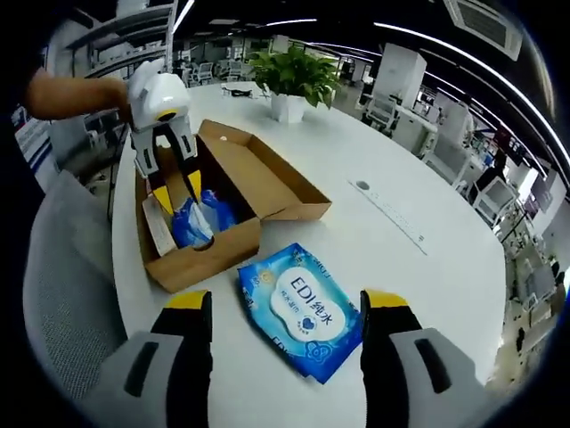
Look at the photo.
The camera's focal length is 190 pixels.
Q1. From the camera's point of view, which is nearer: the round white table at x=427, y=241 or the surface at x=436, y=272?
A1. surface at x=436, y=272

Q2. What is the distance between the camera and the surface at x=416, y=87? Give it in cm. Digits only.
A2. 342.6

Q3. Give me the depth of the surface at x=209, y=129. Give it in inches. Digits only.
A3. 15.4

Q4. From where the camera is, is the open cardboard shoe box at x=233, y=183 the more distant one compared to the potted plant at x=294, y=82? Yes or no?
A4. No.

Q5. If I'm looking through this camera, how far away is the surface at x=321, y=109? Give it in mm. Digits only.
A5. 991

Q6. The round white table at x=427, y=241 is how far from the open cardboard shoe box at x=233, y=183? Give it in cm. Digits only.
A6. 46.3

